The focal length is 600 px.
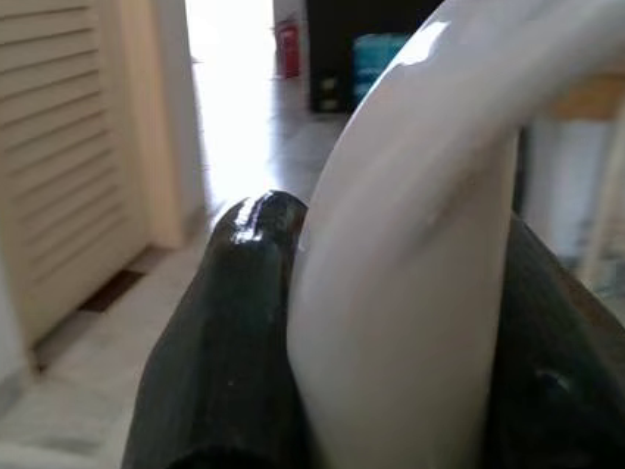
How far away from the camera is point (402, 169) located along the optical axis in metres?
0.07

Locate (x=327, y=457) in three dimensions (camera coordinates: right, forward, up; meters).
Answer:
(0.001, 0.063, -0.023)

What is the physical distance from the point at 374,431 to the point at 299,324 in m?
0.01

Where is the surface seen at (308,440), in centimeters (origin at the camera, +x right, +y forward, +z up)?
(-0.1, 6.2, -2.1)

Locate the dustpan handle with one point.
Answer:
(463, 135)

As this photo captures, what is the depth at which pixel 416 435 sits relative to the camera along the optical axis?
0.06 meters

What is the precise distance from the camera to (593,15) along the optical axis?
0.07m

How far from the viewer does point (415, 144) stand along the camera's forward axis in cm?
7.2

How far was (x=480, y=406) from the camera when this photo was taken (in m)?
0.06

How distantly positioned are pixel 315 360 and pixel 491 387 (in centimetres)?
2.0

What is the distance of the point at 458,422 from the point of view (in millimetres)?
63

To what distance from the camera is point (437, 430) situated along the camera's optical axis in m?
0.06

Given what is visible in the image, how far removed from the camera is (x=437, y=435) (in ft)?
0.20
